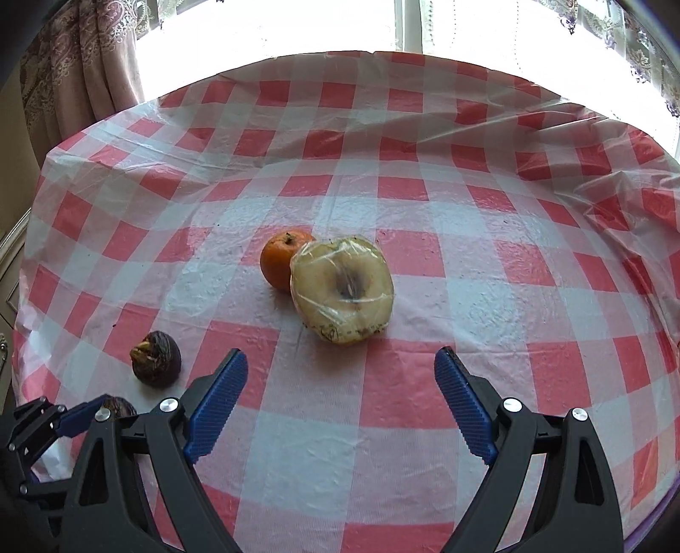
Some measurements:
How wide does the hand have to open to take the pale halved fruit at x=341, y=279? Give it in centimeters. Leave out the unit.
6
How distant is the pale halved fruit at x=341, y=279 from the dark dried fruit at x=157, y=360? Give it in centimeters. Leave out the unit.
13
